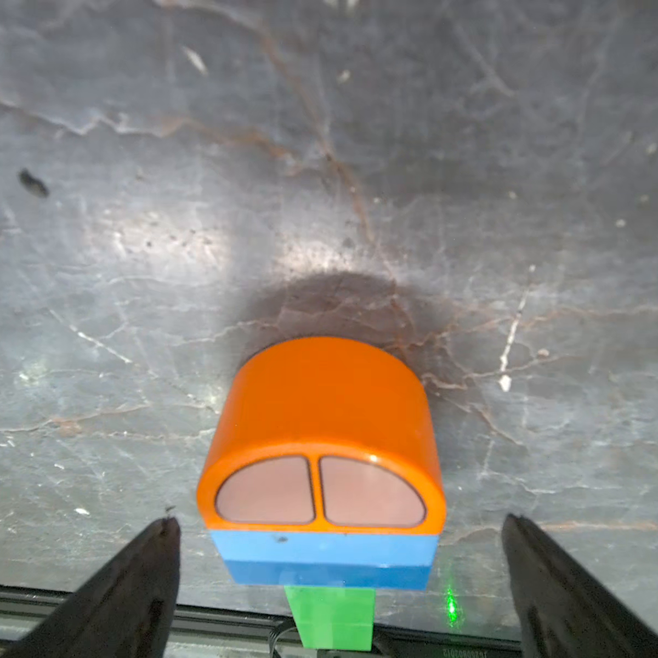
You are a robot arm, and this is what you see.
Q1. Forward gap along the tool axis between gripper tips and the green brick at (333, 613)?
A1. The green brick at (333, 613) is 17 mm ahead.

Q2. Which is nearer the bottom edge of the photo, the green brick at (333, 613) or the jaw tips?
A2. The green brick at (333, 613) is closer to the bottom edge than the jaw tips.

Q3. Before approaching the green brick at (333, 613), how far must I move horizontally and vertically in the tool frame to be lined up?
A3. Move 4 mm left and 65 mm down.

